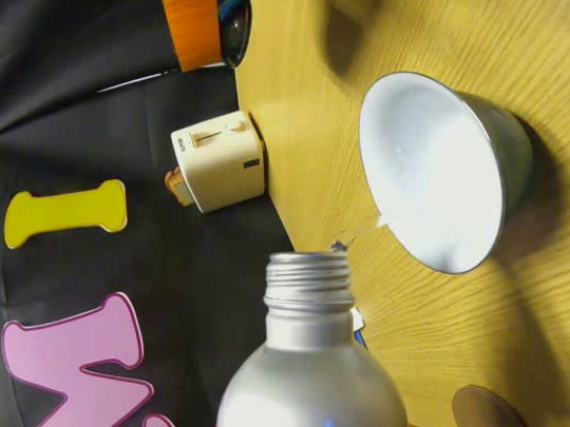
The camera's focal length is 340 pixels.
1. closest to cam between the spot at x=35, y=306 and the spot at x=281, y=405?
The spot at x=281, y=405 is in front.
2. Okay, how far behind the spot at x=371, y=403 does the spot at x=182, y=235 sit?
The gap is 0.605m.
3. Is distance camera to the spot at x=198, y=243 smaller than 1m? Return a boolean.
true
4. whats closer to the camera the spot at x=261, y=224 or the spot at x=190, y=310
Closer: the spot at x=190, y=310
